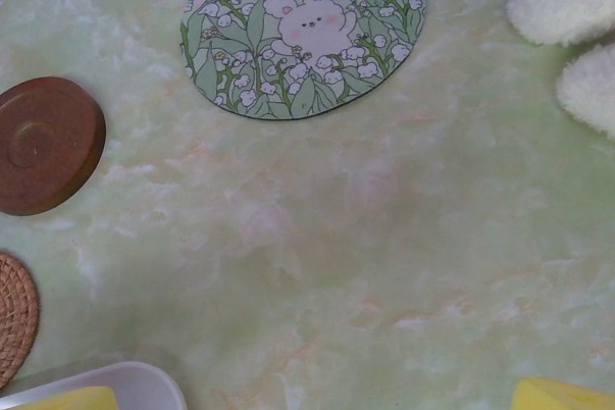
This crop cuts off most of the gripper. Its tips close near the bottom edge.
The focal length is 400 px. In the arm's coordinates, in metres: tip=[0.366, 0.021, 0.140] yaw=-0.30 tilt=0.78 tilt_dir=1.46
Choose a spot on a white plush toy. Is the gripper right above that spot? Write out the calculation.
White plush toy: at (595, 84)
Spot straight below the gripper: (358, 388)
Error right in the image ~ 0.136 m
Error up in the image ~ 0.148 m
Image right, in the arm's axes = (cos(yaw), sin(yaw)) = (cos(-0.30), sin(-0.30)) = (0.955, -0.296)
Image up, in the arm's axes = (-sin(yaw), cos(yaw)) = (0.296, 0.955)
Move = error right * image right + error up * image up = 0.136 * (0.955, -0.296) + 0.148 * (0.296, 0.955) = (0.174, 0.101) m
New position = tip + move = (0.366, 0.021) + (0.174, 0.101) = (0.540, 0.122) m
Distance to move = sqrt(0.174**2 + 0.101**2) = 0.201 m
Lined up (within 0.02 m)? 0.201 >= 0.02, so no
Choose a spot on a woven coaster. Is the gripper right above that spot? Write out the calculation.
Woven coaster: at (8, 300)
Spot straight below the gripper: (358, 388)
Error right in the image ~ -0.224 m
Error up in the image ~ 0.058 m
Image right, in the arm's axes = (cos(yaw), sin(yaw)) = (cos(-0.30), sin(-0.30)) = (0.955, -0.296)
Image up, in the arm's axes = (-sin(yaw), cos(yaw)) = (0.296, 0.955)
Move = error right * image right + error up * image up = -0.224 * (0.955, -0.296) + 0.058 * (0.296, 0.955) = (-0.197, 0.122) m
New position = tip + move = (0.366, 0.021) + (-0.197, 0.122) = (0.169, 0.143) m
Distance to move = sqrt((-0.197)**2 + 0.122**2) = 0.232 m
Lined up (within 0.02 m)? 0.232 >= 0.02, so no
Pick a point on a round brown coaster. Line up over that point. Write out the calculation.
Round brown coaster: at (42, 133)
Spot straight below the gripper: (358, 388)
Error right in the image ~ -0.219 m
Error up in the image ~ 0.181 m
Image right, in the arm's axes = (cos(yaw), sin(yaw)) = (cos(-0.30), sin(-0.30)) = (0.955, -0.296)
Image up, in the arm's axes = (-sin(yaw), cos(yaw)) = (0.296, 0.955)
Move = error right * image right + error up * image up = -0.219 * (0.955, -0.296) + 0.181 * (0.296, 0.955) = (-0.156, 0.238) m
New position = tip + move = (0.366, 0.021) + (-0.156, 0.238) = (0.210, 0.259) m
Distance to move = sqrt((-0.156)**2 + 0.238**2) = 0.285 m
Lined up already (within 0.02 m)? 0.285 >= 0.02, so no
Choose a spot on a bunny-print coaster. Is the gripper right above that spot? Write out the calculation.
Bunny-print coaster: at (266, 58)
Spot straight below the gripper: (358, 388)
Error right in the image ~ -0.050 m
Error up in the image ~ 0.222 m
Image right, in the arm's axes = (cos(yaw), sin(yaw)) = (cos(-0.30), sin(-0.30)) = (0.955, -0.296)
Image up, in the arm's axes = (-sin(yaw), cos(yaw)) = (0.296, 0.955)
Move = error right * image right + error up * image up = -0.050 * (0.955, -0.296) + 0.222 * (0.296, 0.955) = (0.018, 0.227) m
New position = tip + move = (0.366, 0.021) + (0.018, 0.227) = (0.384, 0.248) m
Distance to move = sqrt(0.018**2 + 0.227**2) = 0.228 m
Lined up (within 0.02 m)? 0.228 >= 0.02, so no
